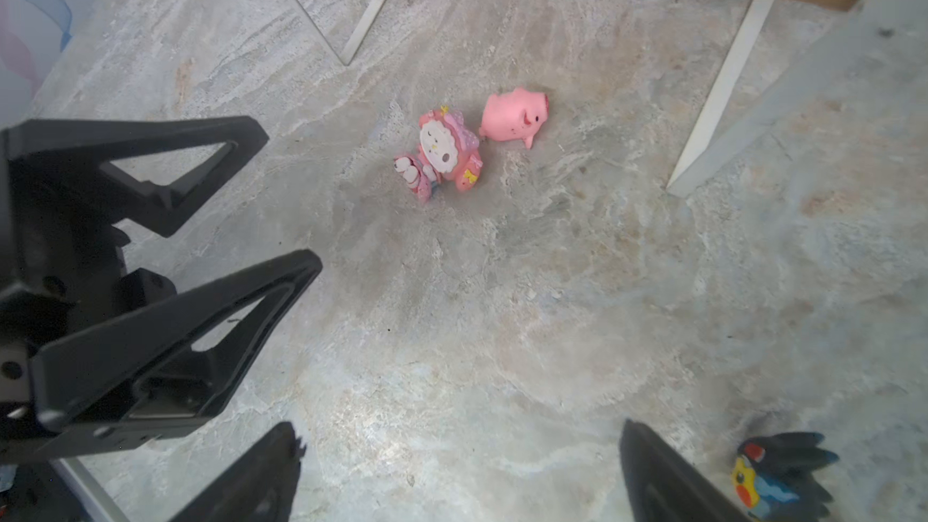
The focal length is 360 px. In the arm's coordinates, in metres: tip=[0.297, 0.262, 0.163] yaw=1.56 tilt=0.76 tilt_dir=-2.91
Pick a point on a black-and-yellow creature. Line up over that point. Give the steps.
Black-and-yellow creature: at (781, 477)
Going straight down, the gripper lands at: (515, 384)
Offset right in the picture ≈ 0.124 m
Offset up in the picture ≈ -0.030 m
Picture right, in the arm's axes = (cos(yaw), sin(yaw)) = (cos(1.56), sin(1.56)) = (0.011, 1.000)
Picture up, in the arm's axes = (-sin(yaw), cos(yaw)) = (-1.000, 0.011)
Move = offset right × picture right + offset up × picture up = 0.124 × (0.011, 1.000) + (-0.030) × (-1.000, 0.011) = (0.031, 0.124) m
Target = tip + move = (0.297, 0.262) + (0.031, 0.124) = (0.328, 0.386) m
Distance to move = √(0.031² + 0.124²) = 0.128 m
Lined up before the move (within 0.02 m)? 0.128 ≥ 0.02, so no
